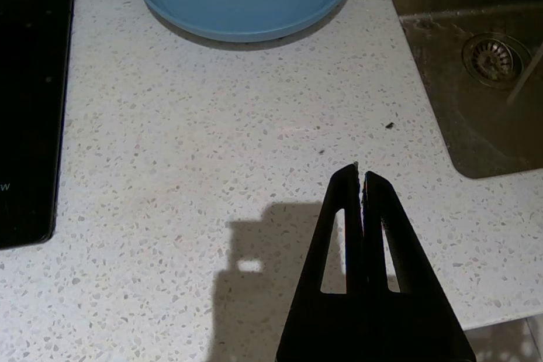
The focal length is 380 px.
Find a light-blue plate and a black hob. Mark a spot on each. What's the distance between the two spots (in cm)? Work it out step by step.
Light-blue plate: pixel (244, 10), depth ≈ 32.6 cm
Black hob: pixel (3, 97), depth ≈ 27.1 cm
Difference across the image ≈ 18.6 cm
Depth difference = 32.6 − 27.1 = 5.5 cm
Distance = √(difference across the image² + depth difference²) = √(18.6² + 5.5²) = 19.4 cm
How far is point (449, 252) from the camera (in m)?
0.249
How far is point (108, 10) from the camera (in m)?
0.313
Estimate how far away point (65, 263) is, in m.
0.232
